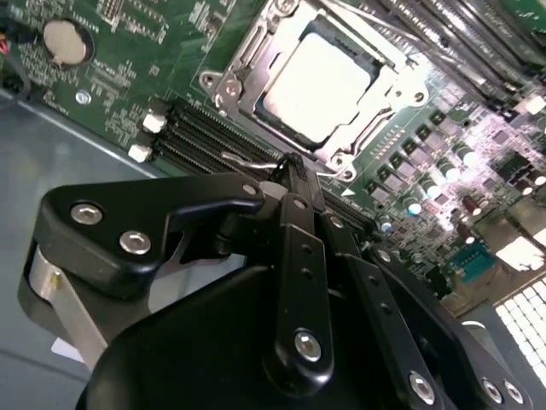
depth from camera for pixel (x=239, y=45)
Roughly is fine. Don't use digits.
Answer: Seven inches
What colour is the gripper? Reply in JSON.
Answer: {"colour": "black"}
closer to camera: pixel (x=454, y=191) or pixel (x=432, y=361)?
Answer: Pixel (x=432, y=361)
Along the optical axis, what's the offset from pixel (x=293, y=85) to pixel (x=468, y=169)? Roughly is fine. Don't use digits.
Answer: One inch
Is the distance from the camera to the silver socket bracket located at (x=248, y=85) smaller than the distance from the camera to pixel (x=66, y=209)?
Answer: No
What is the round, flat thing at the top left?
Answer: It is a coin cell battery.
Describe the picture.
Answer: A black robotic hand or gripper reaches over a green circuit board with a CPU socket and memory slots.
